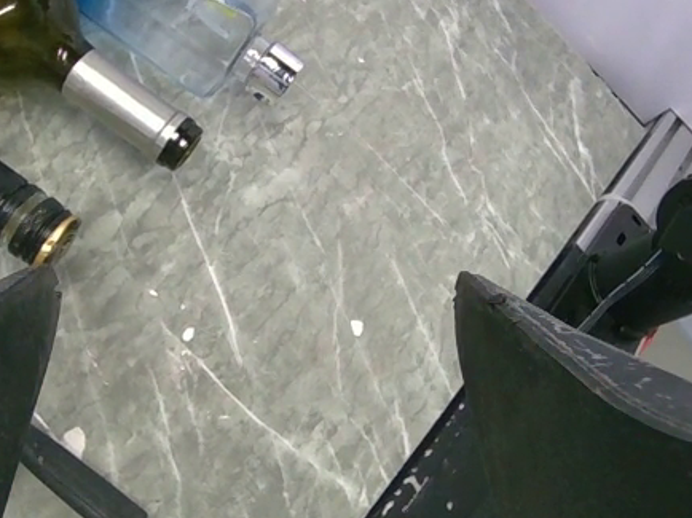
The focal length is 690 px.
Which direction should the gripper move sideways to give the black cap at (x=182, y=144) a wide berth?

right

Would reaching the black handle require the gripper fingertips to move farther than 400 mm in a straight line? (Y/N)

N

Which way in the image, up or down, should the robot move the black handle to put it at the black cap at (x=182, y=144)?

up

